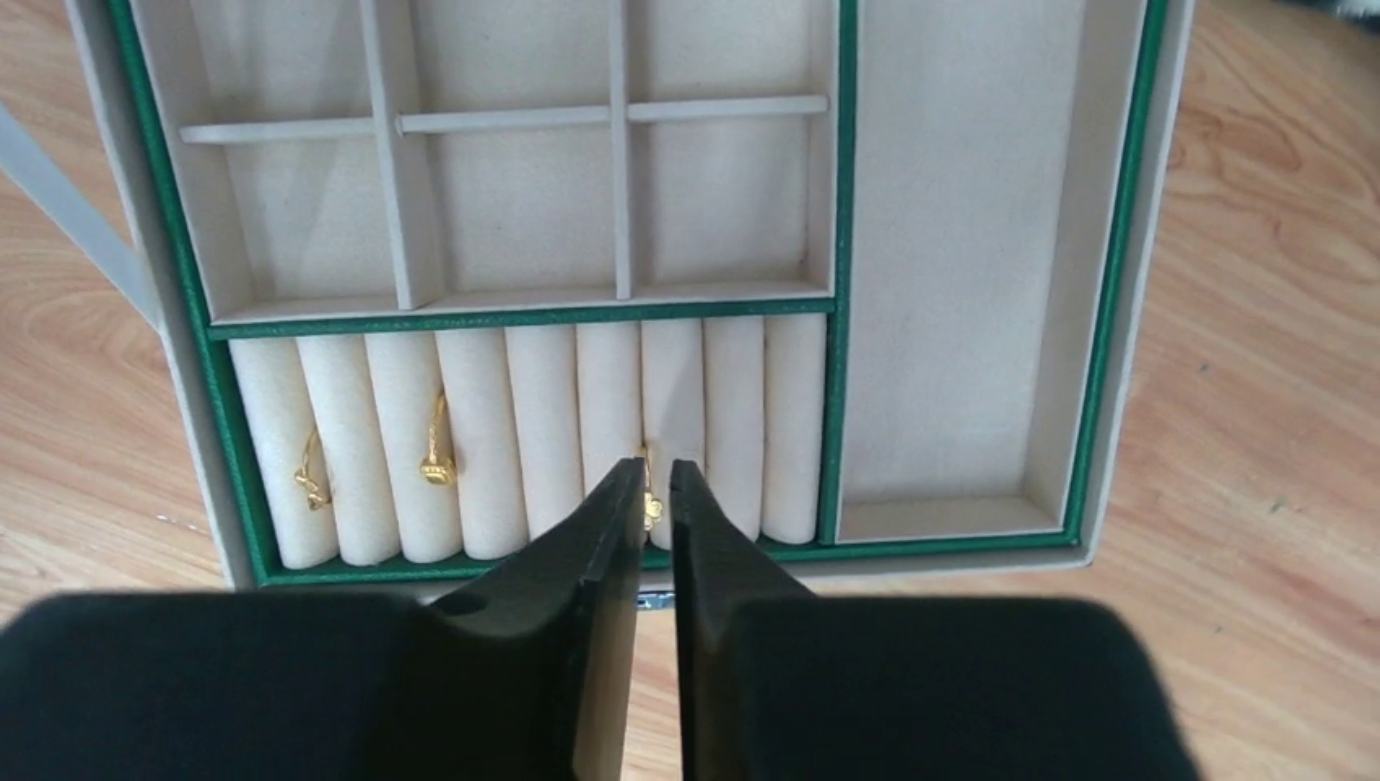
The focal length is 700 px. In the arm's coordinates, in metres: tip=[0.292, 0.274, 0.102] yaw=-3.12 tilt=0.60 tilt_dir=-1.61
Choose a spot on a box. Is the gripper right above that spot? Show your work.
Box: at (869, 166)
Spot straight below the gripper: (655, 436)
Gap right in the picture ≈ 0.051 m
Gap up in the picture ≈ 0.065 m
Picture right, in the arm's axes = (cos(yaw), sin(yaw)) = (cos(-3.12), sin(-3.12)) = (-1.000, -0.022)
Picture up, in the arm's axes = (-sin(yaw), cos(yaw)) = (0.022, -1.000)
Move = gap right · picture right + gap up · picture up = 0.051 · (-1.000, -0.022) + 0.065 · (0.022, -1.000) = (-0.050, -0.066) m
Target = tip + move = (0.292, 0.274) + (-0.050, -0.066) = (0.242, 0.208) m
Distance to move = √((-0.050)² + (-0.066)²) = 0.083 m
Lined up (within 0.02 m)? 0.083 ≥ 0.02, so no
